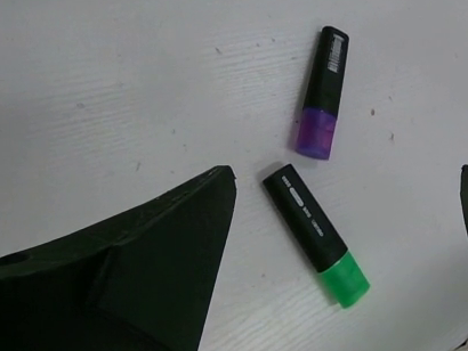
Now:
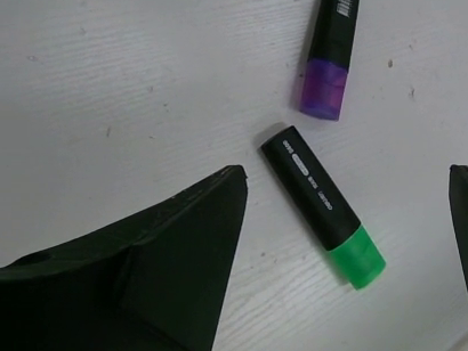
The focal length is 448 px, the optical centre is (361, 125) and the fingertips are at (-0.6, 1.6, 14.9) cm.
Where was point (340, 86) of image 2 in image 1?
[330, 130]
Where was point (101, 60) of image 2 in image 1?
[133, 108]
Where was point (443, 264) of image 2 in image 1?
[419, 288]
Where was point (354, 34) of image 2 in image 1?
[342, 87]
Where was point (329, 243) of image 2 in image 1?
[320, 266]
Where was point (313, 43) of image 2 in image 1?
[307, 95]
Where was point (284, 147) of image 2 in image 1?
[283, 182]
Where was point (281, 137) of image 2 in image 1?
[280, 173]
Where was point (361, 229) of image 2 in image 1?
[348, 254]
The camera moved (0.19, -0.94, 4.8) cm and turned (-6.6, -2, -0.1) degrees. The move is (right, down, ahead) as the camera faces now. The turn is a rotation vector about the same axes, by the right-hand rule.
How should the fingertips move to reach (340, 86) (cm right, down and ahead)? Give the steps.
In image 1: (330, 130)
Lens distortion: small
With the camera's turn undone = (330, 130) rotated by (6.6, 2, 0.1) degrees = (346, 78)
Shift in y = 78 − 86 = -8 px, too small to triangulate
Depth by eye ≈ 27.4 cm
Right of the camera = (x − centre x) × depth / focal length = (340 − 361) × 27.4 / 448 = -1.3 cm
Down from the camera = (y − centre y) × depth / focal length = (86 − 125) × 27.4 / 448 = -2.4 cm
From the fingertips = (right, down, depth) − fingertips = (-1.3, -2.4, 27.4) − (-0.6, 1.6, 14.9) = (-0.7, -4.0, 12.5) cm
Between the fingers? no
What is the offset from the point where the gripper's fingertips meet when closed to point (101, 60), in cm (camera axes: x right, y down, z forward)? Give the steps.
In image 1: (133, 108)
Lens distortion: small
With the camera's turn undone = (133, 108) rotated by (6.6, 2, 0.1) degrees = (150, 56)
Shift in x = 150 − 101 = 49 px
Pixels from centre = 150 − 361 = -211 px
Depth = (focal length × move right − pixels from centre × move ahead) / shift = (448 × 0.19 − (-211) × 4.8) / 49 = (85.12 − (-1012.8)) / 49 = 1097.92 / 49 = 22.4 cm
Right of the camera ≈ -13.2 cm
Down from the camera ≈ -3.3 cm
From the fingertips = (right, down, depth) − fingertips = (-13.2, -3.3, 22.4) − (-0.6, 1.6, 14.9) = (-12.6, -4.9, 7.5) cm
Between the fingers? no
